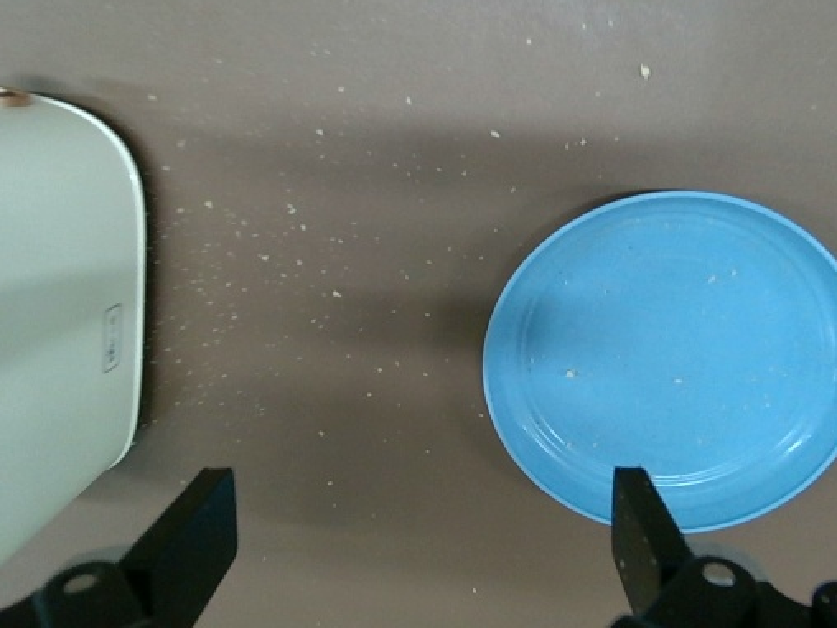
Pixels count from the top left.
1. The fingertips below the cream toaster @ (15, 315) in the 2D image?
Yes.
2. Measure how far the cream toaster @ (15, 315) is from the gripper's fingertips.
21.0 cm.
